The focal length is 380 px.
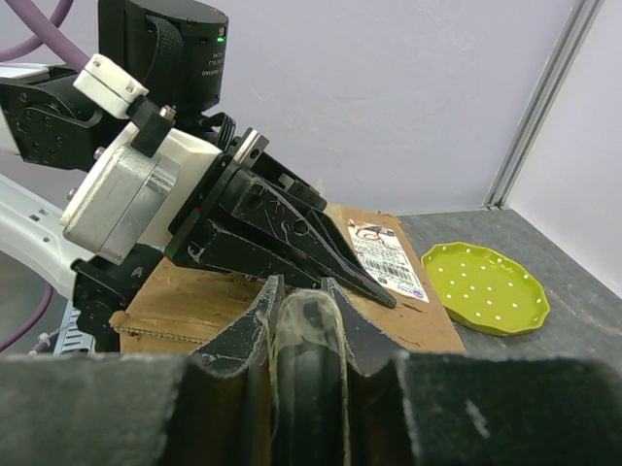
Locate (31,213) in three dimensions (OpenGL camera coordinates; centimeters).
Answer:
(-26.4, 2.0, -35.7)

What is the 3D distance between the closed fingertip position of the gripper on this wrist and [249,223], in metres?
0.058

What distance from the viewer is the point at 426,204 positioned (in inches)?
34.13

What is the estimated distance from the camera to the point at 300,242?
0.686 ft

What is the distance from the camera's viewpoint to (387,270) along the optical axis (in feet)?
0.931

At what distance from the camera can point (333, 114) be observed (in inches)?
26.77

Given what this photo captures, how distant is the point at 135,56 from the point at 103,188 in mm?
114

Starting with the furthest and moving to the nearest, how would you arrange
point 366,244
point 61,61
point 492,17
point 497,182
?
point 497,182
point 492,17
point 61,61
point 366,244

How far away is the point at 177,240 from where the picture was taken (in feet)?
0.624

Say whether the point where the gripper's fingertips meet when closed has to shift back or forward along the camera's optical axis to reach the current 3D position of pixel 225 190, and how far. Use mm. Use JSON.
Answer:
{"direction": "forward", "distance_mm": 37}

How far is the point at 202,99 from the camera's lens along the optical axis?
0.233 m

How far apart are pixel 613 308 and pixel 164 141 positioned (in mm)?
731

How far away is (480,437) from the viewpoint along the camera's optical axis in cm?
3.0

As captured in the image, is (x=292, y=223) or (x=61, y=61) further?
(x=61, y=61)

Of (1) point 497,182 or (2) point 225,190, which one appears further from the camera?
(1) point 497,182

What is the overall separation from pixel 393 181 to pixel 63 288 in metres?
0.628

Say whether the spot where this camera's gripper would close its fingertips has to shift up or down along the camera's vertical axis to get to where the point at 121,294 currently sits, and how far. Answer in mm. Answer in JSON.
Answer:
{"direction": "down", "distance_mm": 35}

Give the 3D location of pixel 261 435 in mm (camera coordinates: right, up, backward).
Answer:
(-8, -34, -63)

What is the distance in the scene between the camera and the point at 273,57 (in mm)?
597

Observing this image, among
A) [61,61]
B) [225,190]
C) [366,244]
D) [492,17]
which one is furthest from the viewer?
[492,17]

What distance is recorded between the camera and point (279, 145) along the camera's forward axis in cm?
68.8

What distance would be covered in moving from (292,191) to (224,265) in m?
0.066

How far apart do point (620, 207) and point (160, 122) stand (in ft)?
2.558

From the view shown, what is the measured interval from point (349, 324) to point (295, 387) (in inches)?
1.10

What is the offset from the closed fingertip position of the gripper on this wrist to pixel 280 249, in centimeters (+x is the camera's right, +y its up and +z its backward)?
(-1.4, 1.2, -6.2)

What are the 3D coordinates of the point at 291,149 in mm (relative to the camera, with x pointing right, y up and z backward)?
(-33, 155, -699)

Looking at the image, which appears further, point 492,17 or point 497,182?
point 497,182
